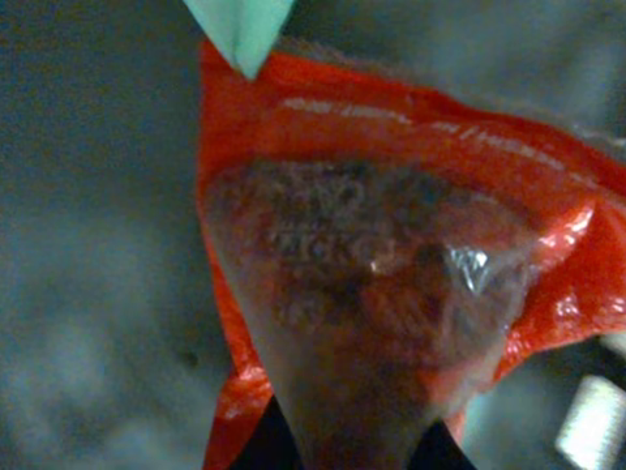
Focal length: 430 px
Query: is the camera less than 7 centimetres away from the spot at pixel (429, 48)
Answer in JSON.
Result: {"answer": false}
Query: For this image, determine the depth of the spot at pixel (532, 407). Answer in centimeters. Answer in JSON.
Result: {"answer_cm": 16.5}
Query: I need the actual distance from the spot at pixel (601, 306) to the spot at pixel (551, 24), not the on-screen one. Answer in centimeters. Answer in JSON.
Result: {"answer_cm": 9.9}
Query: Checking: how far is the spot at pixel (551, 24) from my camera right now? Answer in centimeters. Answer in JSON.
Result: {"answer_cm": 13.4}
